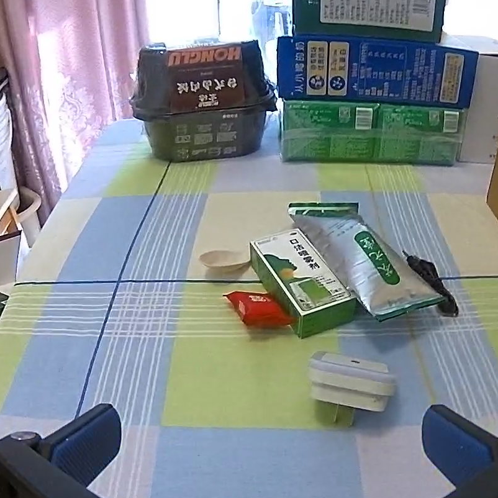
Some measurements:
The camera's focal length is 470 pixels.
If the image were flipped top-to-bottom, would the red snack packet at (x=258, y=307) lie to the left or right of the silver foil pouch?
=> left
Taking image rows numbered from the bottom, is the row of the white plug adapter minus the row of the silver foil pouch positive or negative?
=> negative
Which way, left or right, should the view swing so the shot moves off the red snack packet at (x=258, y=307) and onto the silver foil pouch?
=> right
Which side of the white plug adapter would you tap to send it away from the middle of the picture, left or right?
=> left
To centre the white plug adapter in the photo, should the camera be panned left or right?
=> right
